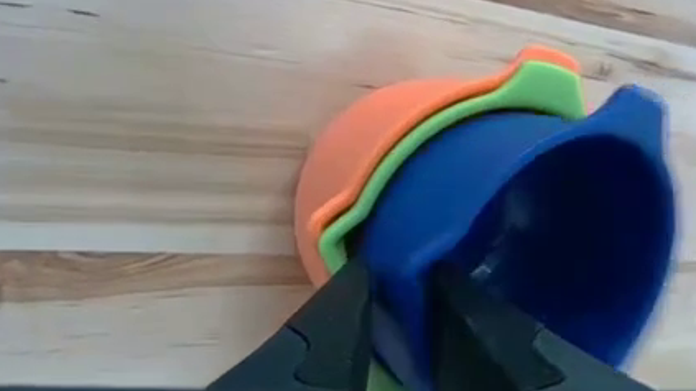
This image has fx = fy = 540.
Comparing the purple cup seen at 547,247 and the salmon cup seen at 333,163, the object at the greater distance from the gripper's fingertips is the purple cup.
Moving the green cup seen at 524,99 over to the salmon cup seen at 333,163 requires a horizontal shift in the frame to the left.
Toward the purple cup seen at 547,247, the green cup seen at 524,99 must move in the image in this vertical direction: down.
